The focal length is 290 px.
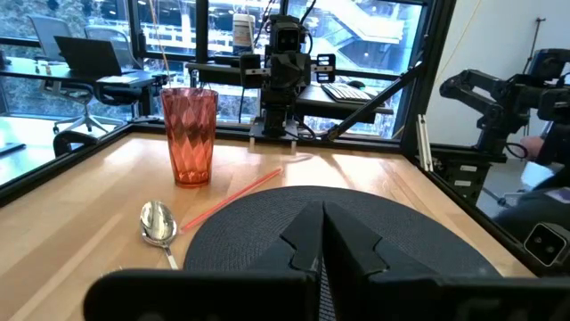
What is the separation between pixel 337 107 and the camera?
0.997m

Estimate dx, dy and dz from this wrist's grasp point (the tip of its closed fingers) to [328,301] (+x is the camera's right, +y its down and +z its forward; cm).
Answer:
(3.1, 12.1, 18.0)

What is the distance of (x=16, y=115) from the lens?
3052mm

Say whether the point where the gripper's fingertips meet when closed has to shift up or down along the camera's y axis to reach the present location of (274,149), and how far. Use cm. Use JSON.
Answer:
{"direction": "up", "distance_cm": 5.4}

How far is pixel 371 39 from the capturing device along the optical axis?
3.177 m

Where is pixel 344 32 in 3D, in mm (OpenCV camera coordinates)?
(621, -1433, 3147)

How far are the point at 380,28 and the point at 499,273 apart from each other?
3296 millimetres

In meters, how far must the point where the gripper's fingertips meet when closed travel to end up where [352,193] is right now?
0.436

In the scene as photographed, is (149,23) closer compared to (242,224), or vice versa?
(242,224)

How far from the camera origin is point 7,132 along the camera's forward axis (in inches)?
111.35

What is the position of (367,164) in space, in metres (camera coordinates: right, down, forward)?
(0.190, 0.003, 0.688)

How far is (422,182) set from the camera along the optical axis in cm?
62.3

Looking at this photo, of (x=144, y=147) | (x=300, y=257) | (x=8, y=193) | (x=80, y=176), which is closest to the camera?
(x=300, y=257)

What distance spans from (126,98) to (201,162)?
193.1cm

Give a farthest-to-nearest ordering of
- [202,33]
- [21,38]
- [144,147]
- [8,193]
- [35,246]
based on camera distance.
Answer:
[21,38] > [202,33] > [144,147] > [8,193] > [35,246]

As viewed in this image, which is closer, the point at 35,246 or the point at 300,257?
the point at 300,257

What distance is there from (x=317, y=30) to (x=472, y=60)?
5.430ft

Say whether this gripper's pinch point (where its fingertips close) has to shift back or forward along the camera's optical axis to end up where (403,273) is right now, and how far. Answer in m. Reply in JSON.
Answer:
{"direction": "back", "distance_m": 0.053}

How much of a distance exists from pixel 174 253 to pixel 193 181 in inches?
7.09

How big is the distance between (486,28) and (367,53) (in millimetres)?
1170

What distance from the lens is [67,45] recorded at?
6.142ft

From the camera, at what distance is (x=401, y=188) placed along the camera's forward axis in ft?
1.906

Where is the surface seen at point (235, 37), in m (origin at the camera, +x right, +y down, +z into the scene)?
(-0.253, -0.614, 1.396)

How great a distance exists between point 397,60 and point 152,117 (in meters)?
3.133

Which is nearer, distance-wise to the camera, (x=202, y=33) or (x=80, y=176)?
(x=80, y=176)

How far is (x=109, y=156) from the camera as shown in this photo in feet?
1.903

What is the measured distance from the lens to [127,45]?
116.25 inches
